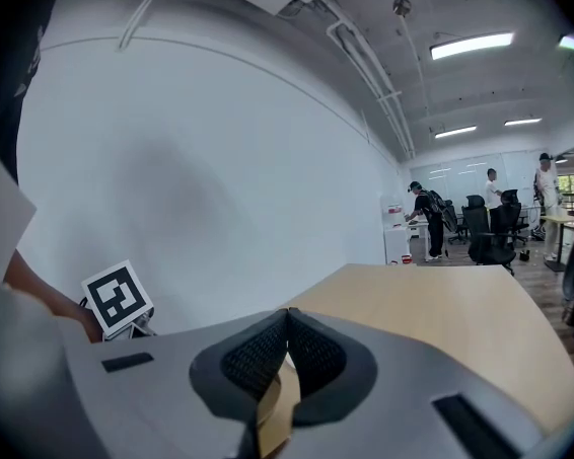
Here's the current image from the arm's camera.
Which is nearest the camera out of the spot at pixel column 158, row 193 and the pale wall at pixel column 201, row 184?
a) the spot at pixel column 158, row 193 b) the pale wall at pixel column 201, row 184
a
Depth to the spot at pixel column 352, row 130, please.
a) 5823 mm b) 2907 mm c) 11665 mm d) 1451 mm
d
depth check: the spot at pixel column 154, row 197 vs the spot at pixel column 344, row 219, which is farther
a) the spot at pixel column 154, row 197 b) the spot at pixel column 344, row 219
b
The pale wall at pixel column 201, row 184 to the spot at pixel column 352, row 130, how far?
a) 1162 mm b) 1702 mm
b
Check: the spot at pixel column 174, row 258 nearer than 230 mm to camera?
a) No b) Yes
a
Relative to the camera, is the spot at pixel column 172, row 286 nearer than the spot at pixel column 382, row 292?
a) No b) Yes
b
